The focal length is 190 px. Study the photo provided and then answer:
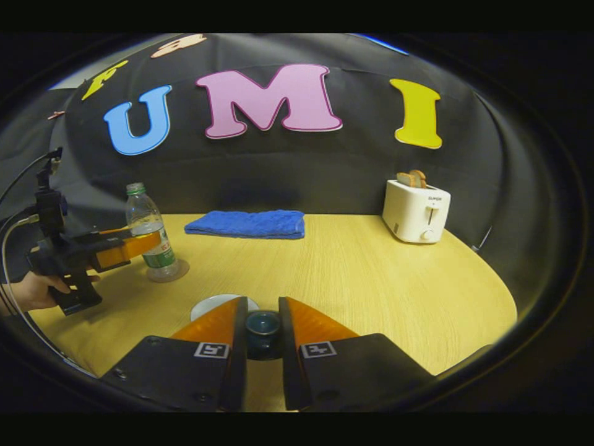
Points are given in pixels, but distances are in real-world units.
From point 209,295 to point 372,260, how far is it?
12.88 inches

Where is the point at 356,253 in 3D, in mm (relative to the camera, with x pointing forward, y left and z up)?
(400, -136, -72)

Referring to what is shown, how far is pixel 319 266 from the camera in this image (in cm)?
35.4

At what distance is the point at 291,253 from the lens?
0.405 metres

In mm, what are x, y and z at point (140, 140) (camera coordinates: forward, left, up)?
(408, 523, 361)

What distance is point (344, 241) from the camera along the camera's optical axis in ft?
1.463

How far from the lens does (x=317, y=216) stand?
0.603 meters

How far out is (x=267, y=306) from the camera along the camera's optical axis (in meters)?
0.249

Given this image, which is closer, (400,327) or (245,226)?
(400,327)

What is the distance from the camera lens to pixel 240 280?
12.19 inches

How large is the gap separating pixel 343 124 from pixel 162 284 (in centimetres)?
60.1

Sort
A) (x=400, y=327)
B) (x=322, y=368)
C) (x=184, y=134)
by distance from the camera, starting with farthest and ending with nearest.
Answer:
(x=184, y=134)
(x=400, y=327)
(x=322, y=368)

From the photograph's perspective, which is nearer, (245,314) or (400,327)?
(245,314)

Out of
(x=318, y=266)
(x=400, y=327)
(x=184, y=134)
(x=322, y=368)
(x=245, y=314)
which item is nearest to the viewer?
(x=322, y=368)

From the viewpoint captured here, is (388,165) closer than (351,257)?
No

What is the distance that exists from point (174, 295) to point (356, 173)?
56.0 cm

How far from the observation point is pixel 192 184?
55.0 centimetres

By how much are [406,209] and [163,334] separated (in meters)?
0.546

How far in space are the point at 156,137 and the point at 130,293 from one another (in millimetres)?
546

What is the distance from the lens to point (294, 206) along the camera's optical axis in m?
0.594

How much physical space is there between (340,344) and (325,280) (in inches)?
9.94

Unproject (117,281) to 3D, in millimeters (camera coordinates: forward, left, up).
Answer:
(241, 390, -141)

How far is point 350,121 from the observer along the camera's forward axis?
0.409 metres
